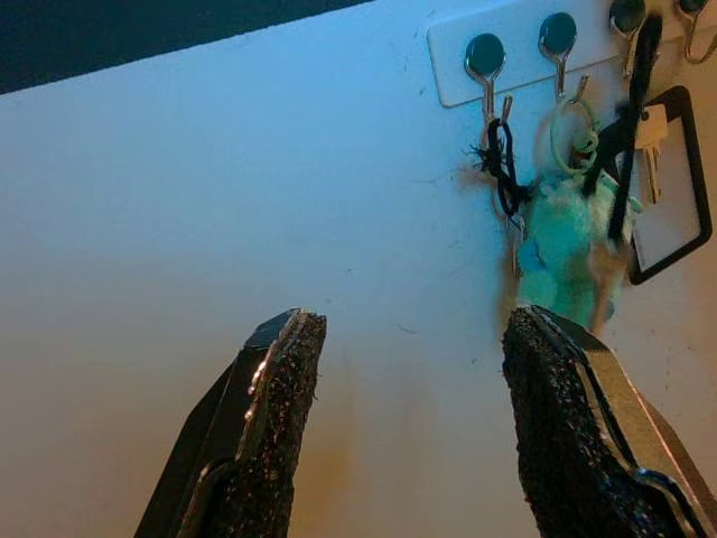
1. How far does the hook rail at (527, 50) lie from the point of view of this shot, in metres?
0.216m.
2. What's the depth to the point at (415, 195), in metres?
0.215m.
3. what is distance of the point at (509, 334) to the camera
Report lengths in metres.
0.106m.
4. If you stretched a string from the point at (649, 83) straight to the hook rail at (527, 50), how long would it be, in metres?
0.072m.
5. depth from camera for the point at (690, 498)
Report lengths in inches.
2.4in.
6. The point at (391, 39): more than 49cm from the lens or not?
No.
